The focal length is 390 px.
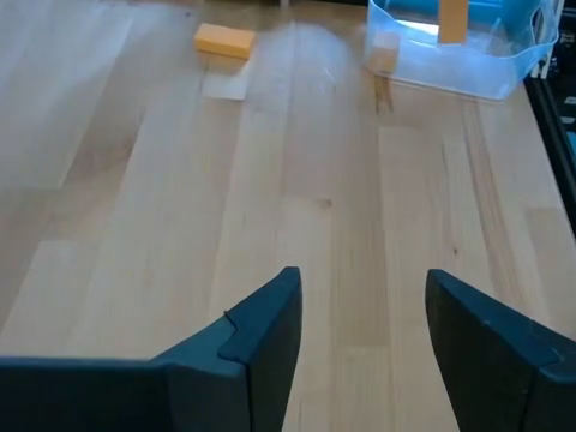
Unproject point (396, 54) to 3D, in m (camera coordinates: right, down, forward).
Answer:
(0.124, -0.184, 0.433)

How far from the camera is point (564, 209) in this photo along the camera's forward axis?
36.7cm

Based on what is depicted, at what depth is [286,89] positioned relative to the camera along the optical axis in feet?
1.427

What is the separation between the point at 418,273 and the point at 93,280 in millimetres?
264

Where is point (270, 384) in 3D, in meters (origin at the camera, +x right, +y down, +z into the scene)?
(-0.003, 0.028, 0.065)

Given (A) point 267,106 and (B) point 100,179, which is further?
(A) point 267,106

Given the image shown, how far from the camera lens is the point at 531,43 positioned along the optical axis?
43.3 centimetres

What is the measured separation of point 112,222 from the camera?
34.5cm

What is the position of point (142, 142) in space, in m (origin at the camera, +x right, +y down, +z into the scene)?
(-0.139, -0.071, 0.391)

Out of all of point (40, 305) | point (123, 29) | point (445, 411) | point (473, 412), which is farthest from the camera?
point (123, 29)

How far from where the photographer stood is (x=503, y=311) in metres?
0.071

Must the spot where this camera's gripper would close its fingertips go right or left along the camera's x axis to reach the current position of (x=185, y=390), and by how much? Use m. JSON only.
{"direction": "left", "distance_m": 0.032}

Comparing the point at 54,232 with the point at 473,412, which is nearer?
the point at 473,412

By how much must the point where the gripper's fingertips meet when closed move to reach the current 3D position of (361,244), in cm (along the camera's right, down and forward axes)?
(4.4, 0.5, 23.2)

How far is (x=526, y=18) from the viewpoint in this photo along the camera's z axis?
1.465 ft

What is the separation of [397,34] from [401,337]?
32.2 centimetres

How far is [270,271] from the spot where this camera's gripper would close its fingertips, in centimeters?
22.1

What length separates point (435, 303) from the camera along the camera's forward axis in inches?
3.64

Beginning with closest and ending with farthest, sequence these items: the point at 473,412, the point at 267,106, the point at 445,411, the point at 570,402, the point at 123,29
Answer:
the point at 570,402 < the point at 473,412 < the point at 445,411 < the point at 267,106 < the point at 123,29

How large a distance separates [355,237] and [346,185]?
0.183ft

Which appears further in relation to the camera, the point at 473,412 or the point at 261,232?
the point at 261,232

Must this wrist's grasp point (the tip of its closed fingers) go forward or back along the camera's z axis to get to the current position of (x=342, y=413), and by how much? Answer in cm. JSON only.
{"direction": "forward", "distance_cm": 16.3}

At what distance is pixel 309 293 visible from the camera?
1.034ft

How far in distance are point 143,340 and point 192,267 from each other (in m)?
0.065

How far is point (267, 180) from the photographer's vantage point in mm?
371

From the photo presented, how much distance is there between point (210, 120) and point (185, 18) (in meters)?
0.175

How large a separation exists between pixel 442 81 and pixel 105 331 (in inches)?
16.66
